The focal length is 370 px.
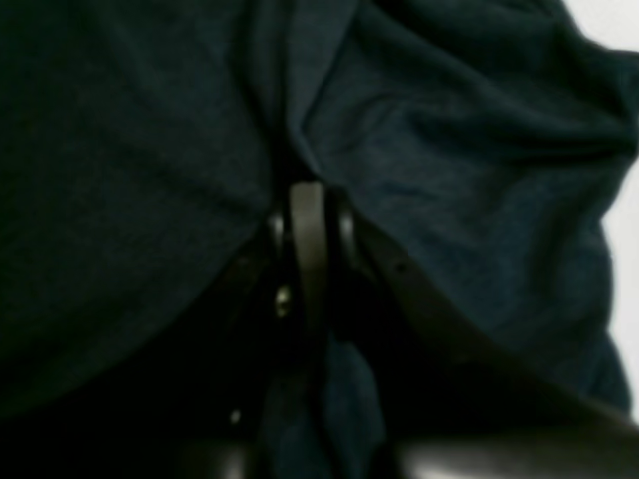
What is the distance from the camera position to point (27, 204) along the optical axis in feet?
0.376

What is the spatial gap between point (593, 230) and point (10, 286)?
0.644ft

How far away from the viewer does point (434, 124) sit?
0.444ft

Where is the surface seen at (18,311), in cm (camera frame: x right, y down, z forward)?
(-8.8, 2.1, 10.7)

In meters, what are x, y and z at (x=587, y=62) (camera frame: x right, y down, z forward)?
(0.107, -0.071, 0.144)

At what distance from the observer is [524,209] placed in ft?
0.444

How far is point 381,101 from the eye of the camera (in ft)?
0.442

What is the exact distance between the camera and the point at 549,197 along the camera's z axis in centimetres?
13.7

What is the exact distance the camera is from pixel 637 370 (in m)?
0.134

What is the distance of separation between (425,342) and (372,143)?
87 mm

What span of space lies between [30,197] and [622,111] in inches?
8.56

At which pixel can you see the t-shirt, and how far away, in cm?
(463,167), 13.8 cm

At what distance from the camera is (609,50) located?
0.144 metres

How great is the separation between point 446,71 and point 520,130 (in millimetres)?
36

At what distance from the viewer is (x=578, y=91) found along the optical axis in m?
0.146
